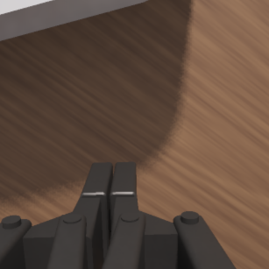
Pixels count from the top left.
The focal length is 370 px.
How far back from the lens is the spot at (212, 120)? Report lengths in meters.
0.187
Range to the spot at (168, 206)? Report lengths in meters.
0.198
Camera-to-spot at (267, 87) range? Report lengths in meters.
0.182
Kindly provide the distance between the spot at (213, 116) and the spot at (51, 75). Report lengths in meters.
0.083
